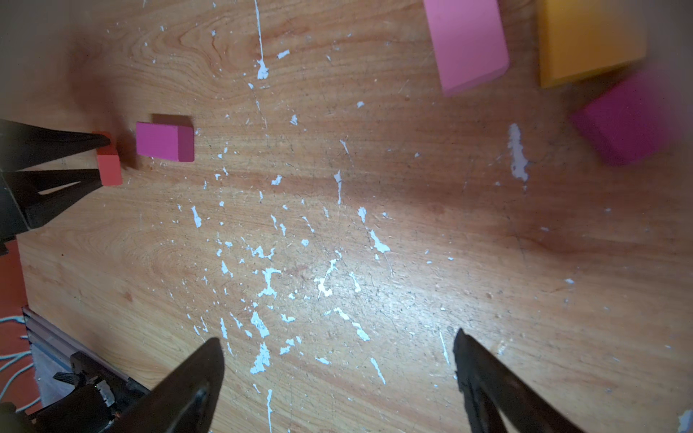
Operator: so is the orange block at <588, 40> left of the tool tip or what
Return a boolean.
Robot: False
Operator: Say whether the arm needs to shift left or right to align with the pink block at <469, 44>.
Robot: Right
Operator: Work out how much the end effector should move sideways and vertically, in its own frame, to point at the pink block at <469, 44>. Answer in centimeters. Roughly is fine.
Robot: 6 centimeters to the right, 10 centimeters up
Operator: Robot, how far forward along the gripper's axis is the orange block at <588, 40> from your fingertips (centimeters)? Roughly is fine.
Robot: 6 centimeters
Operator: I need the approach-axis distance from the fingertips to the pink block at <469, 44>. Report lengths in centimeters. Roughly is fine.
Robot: 8 centimeters
